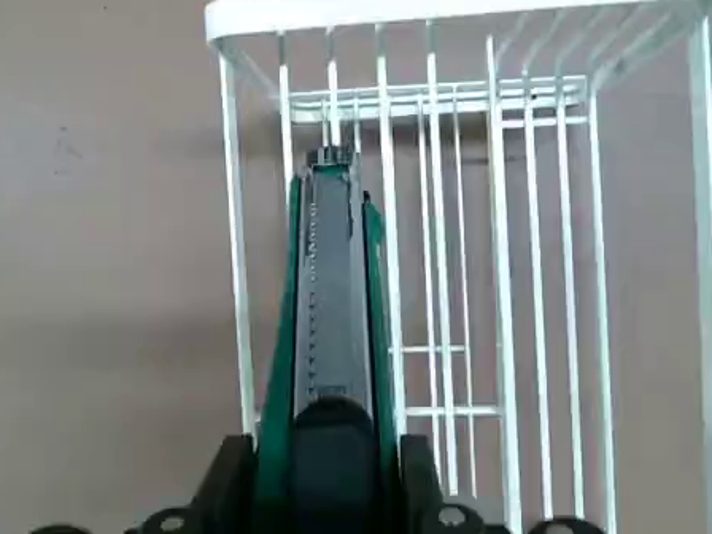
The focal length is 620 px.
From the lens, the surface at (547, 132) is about thirty-seven centimetres away.
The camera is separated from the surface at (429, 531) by ten centimetres.
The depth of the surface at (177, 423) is forty centimetres.
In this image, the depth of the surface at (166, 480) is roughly forty centimetres.
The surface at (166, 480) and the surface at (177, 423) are four centimetres apart.
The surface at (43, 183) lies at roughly thirty-nine centimetres from the camera.
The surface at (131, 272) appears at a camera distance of thirty-nine centimetres.
